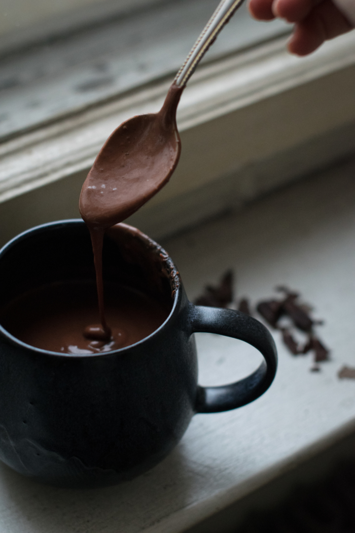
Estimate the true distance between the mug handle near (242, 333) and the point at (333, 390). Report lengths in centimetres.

Approximately 12.7 centimetres.

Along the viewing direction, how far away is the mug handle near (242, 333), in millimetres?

About 396 millimetres.

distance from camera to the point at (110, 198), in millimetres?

Maybe 396 millimetres.

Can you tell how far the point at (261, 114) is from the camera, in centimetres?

It's 55.3 centimetres away.

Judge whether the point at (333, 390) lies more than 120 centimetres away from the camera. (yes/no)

no

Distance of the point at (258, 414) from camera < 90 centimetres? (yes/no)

yes

